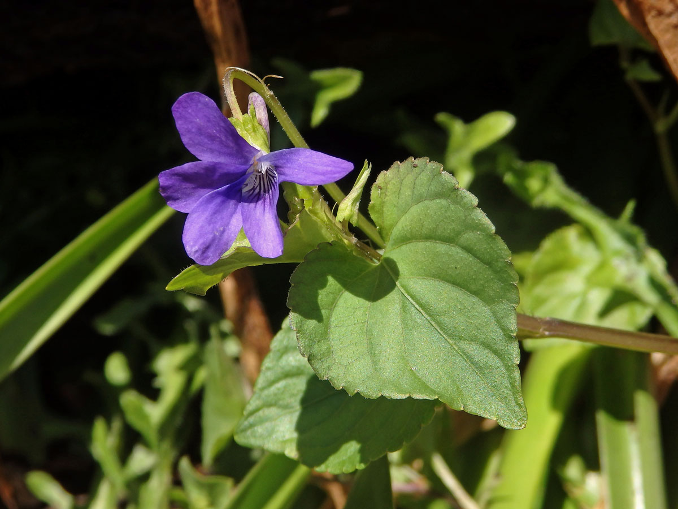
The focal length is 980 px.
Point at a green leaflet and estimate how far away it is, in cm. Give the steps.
Pixel: (417, 302)
Edges: (373, 186), (507, 427)
Apparent span = sqrt((507 - 373)**2 + (427 - 186)**2) = 276 px
Real span ~ 3.1 cm
Distance = focal length * real span / apparent span = 980 * 3.1 / 276 = 11.0 cm
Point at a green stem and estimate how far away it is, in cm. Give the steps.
Pixel: (288, 132)
Edges: (229, 67), (383, 246)
Apparent span = sqrt((383 - 229)**2 + (246 - 67)**2) = 236 px
Real span ~ 2.7 cm
Distance = focal length * real span / apparent span = 980 * 2.7 / 236 = 11.2 cm
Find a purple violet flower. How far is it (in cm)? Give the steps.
Pixel: (234, 181)
Edges: (176, 126), (333, 181)
Apparent span = sqrt((333 - 176)**2 + (181 - 126)**2) = 166 px
Real span ~ 1.8 cm
Distance = focal length * real span / apparent span = 980 * 1.8 / 166 = 10.6 cm
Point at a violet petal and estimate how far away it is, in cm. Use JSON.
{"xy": [307, 166], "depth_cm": 10.1}
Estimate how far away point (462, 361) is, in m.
0.109
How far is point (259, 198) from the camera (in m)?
0.107
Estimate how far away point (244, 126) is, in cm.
10.8
